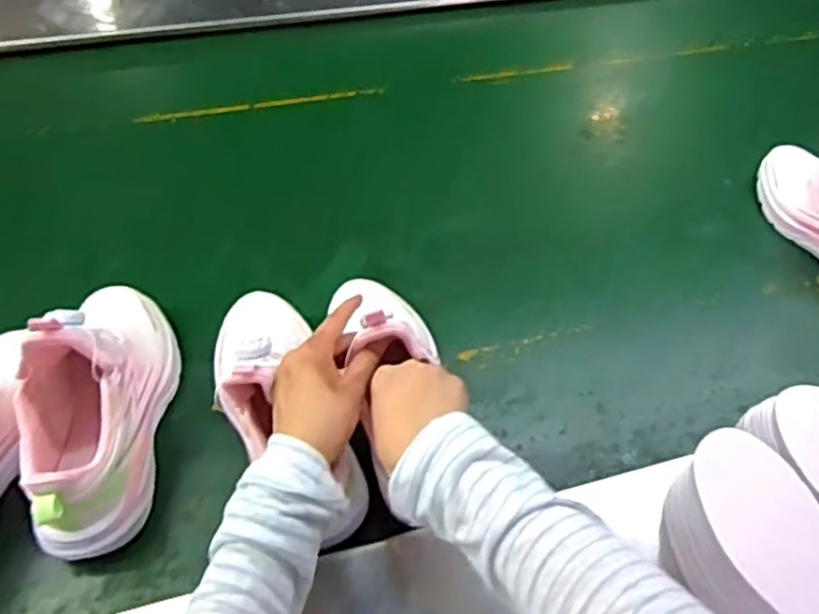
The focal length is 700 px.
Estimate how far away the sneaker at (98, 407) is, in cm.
58.7
